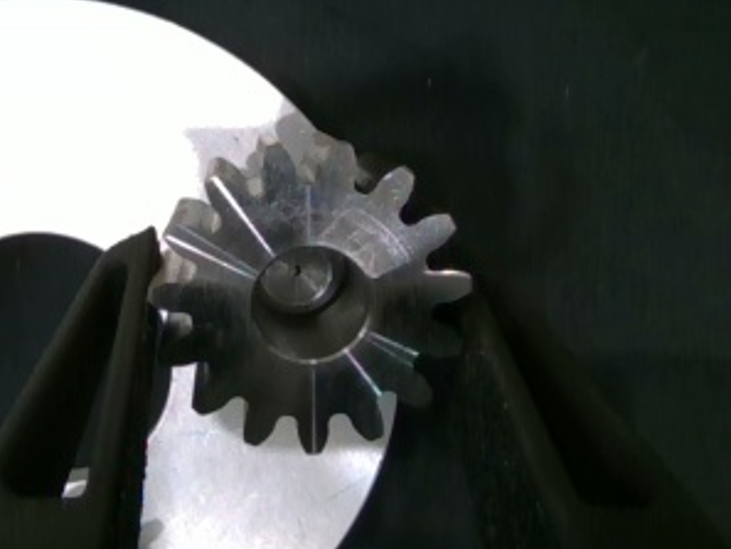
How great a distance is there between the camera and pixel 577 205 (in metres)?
0.162

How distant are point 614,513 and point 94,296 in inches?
2.49

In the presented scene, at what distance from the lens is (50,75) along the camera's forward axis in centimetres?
14.0

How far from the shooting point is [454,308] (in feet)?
0.371

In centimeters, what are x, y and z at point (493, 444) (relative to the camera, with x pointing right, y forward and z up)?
(1.5, 10.0, -2.0)

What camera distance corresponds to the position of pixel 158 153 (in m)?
0.143

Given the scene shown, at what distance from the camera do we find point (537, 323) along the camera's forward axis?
0.105 metres

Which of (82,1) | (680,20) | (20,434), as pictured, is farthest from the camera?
(680,20)

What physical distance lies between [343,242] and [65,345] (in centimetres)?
3.8

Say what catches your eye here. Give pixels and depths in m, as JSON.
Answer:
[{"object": "larger gear", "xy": [308, 301], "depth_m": 0.114}, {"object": "round metal plate", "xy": [33, 89], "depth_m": 0.139}]

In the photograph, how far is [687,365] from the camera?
6.70 inches

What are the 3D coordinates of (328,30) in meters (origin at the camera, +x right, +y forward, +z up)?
(-0.007, 0.151, 0.046)

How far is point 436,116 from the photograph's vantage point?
0.156 meters

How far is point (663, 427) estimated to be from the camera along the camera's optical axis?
17.2cm

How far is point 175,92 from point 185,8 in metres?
0.017

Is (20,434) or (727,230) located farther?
(727,230)

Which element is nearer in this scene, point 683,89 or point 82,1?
point 82,1
